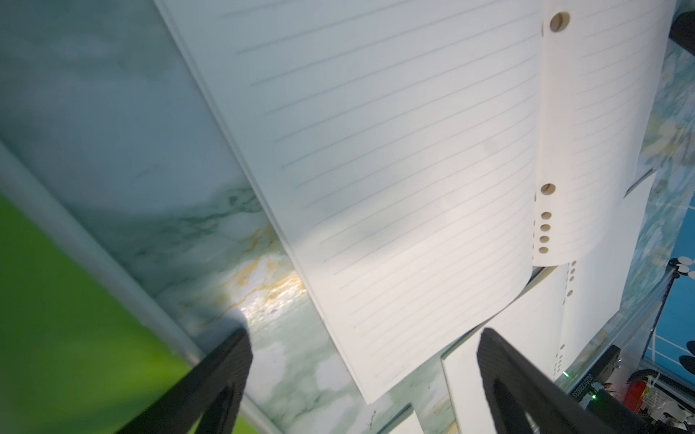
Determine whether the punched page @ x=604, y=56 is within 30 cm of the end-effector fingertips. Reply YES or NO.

YES

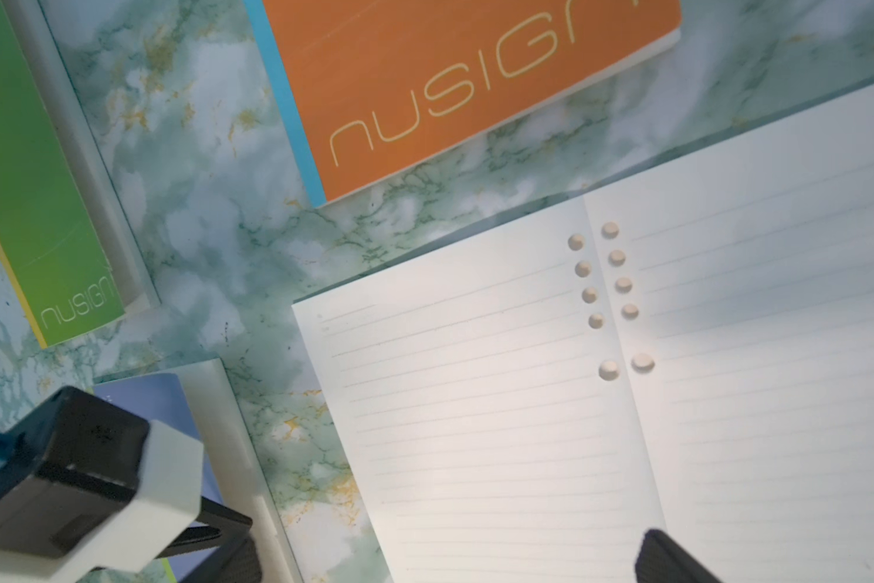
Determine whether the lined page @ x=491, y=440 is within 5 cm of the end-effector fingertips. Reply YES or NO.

NO

